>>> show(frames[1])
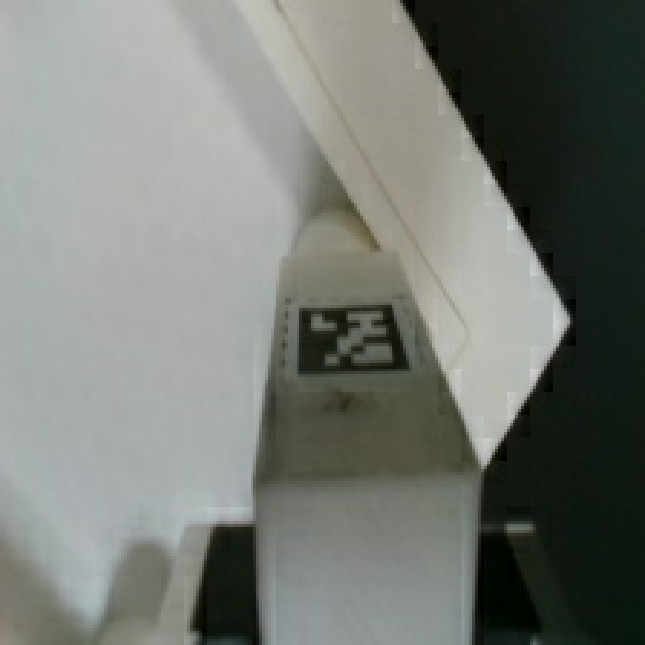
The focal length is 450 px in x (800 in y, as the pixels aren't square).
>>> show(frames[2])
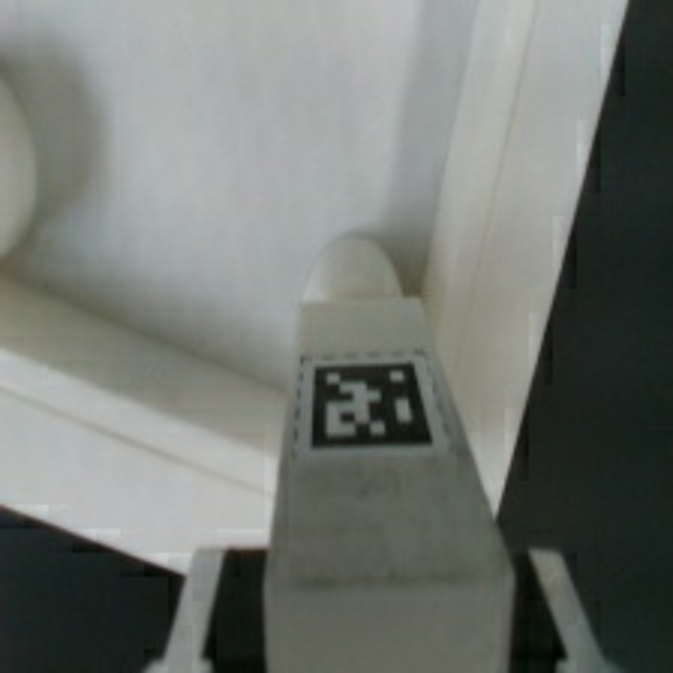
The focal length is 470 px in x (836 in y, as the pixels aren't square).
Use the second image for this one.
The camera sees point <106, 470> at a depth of 13.0 cm.
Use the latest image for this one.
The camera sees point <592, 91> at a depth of 11.4 cm.
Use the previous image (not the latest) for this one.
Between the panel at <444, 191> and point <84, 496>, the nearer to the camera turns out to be the panel at <444, 191>.
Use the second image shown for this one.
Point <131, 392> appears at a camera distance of 12.9 cm.
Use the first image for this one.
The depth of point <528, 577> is 7.4 cm.
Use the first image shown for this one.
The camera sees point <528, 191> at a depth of 14.5 cm.
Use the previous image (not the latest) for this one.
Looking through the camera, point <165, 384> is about 15.1 cm away.
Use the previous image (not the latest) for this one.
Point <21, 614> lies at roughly 16.7 cm from the camera.
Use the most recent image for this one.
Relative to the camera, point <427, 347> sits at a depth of 9.5 cm.
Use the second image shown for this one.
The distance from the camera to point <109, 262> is 14.4 cm.
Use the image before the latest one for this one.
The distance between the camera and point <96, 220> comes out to 14.2 cm.
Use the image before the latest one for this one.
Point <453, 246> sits 11.9 cm from the camera.
